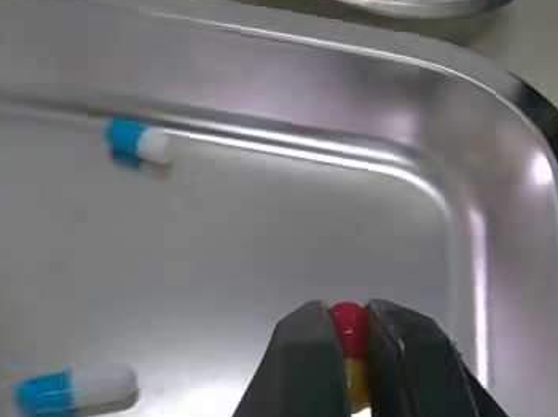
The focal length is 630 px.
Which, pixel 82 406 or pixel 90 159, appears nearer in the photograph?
pixel 82 406

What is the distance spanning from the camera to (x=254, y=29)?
0.169 m

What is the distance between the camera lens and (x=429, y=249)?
0.163 metres

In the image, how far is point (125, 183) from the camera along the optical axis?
0.171 meters

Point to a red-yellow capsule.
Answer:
(346, 339)

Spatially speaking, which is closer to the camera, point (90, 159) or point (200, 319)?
point (200, 319)

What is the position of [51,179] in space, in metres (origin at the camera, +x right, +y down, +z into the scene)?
(-0.061, -0.008, 0.170)

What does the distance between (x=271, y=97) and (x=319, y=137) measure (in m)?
0.018

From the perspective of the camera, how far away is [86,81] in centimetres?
18.2

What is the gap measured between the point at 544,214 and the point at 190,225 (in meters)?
0.088

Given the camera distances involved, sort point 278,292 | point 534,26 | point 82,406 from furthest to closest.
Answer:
point 534,26
point 278,292
point 82,406

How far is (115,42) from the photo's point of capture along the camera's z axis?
178mm

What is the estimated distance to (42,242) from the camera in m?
0.157

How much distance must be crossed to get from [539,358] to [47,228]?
12.2 cm

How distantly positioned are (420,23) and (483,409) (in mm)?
149

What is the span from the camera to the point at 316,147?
17.9 cm

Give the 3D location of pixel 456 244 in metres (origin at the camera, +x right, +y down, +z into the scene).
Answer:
(0.048, 0.010, 0.166)

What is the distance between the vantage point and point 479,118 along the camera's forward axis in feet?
0.537
